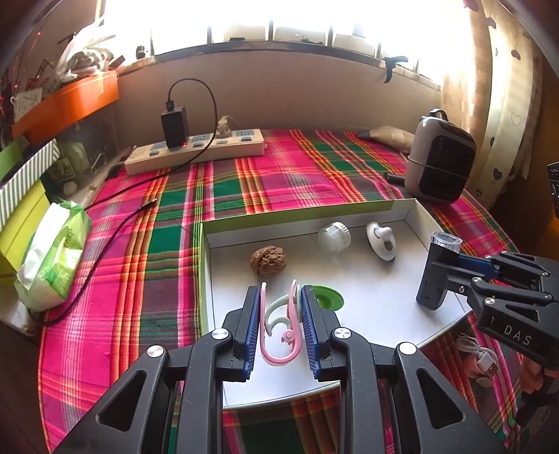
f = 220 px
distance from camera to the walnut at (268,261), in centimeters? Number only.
16.5
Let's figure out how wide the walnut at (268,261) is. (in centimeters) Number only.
3.0
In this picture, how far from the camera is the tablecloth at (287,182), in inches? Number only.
11.3
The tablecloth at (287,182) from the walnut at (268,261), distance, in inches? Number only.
6.1
